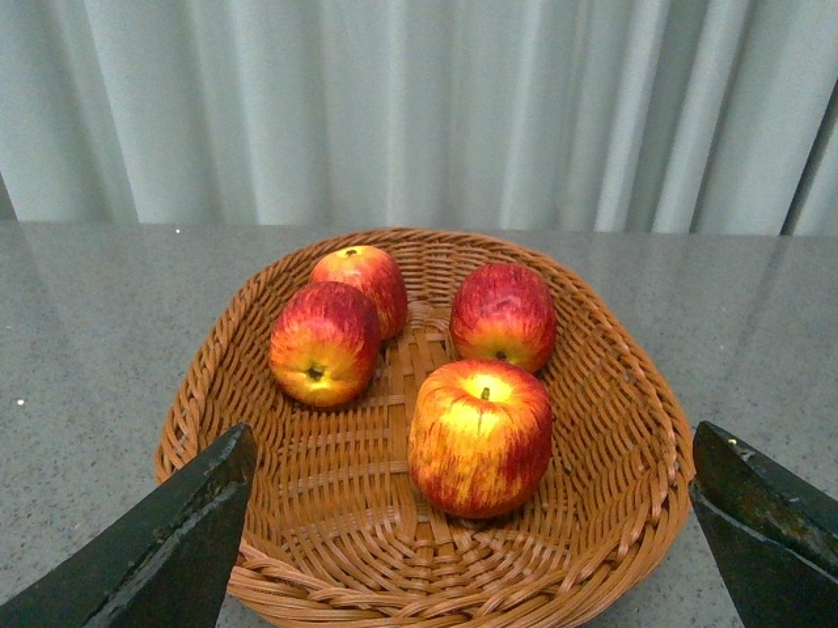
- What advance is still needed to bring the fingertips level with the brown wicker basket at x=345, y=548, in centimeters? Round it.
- About 8 centimeters.
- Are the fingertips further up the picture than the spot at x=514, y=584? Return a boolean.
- True.
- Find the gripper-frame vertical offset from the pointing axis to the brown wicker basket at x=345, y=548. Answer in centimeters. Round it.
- 14 centimeters down.
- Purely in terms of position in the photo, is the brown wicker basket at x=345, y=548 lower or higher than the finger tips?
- Lower.
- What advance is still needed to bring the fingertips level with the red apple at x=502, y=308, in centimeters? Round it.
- About 20 centimeters.
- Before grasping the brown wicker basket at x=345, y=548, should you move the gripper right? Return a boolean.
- False
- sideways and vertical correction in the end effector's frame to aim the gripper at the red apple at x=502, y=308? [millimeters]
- 42 millimeters to the right; 82 millimeters down.
